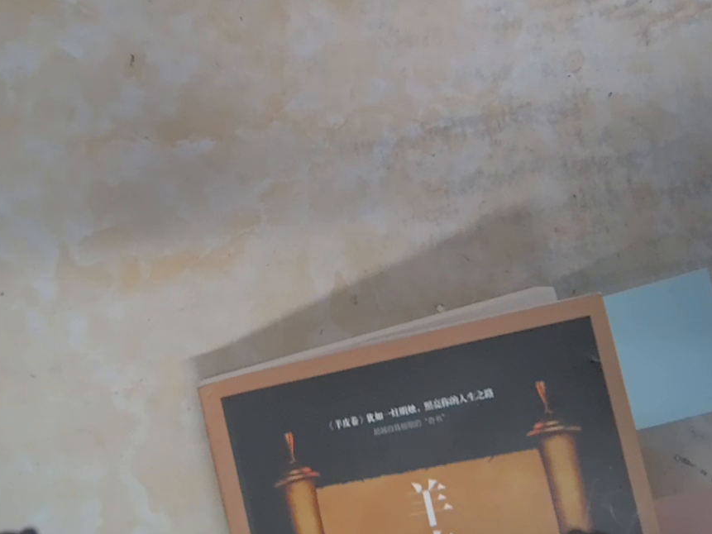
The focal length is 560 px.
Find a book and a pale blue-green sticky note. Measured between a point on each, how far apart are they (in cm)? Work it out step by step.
Book: at (417, 450), depth ≈ 18.5 cm
Pale blue-green sticky note: at (681, 378), depth ≈ 22.0 cm
Difference in the image plane ≈ 11.5 cm
Depth difference = 22.0 − 18.5 = 3.5 cm
Straight-line distance = √(difference in the image plane² + depth difference²) = √(11.5² + 3.5²) = 12.0 cm
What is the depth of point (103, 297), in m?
0.22
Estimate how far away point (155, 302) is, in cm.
21.7
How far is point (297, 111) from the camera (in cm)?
22.7
